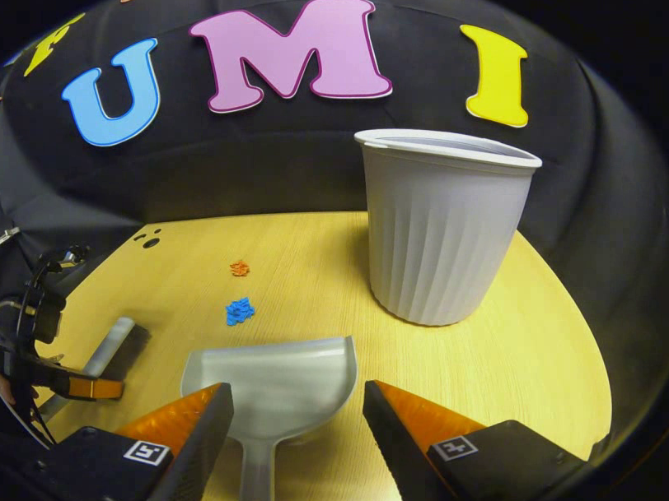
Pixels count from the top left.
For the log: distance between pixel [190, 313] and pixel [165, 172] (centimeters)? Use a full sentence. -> Taking depth into account, pixel [190, 313] and pixel [165, 172] are 42.5 cm apart.
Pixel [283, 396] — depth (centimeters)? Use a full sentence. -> By my estimate, pixel [283, 396] is 25.0 cm from the camera.
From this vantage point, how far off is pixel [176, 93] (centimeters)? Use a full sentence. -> The camera sees pixel [176, 93] at a depth of 38.9 cm.
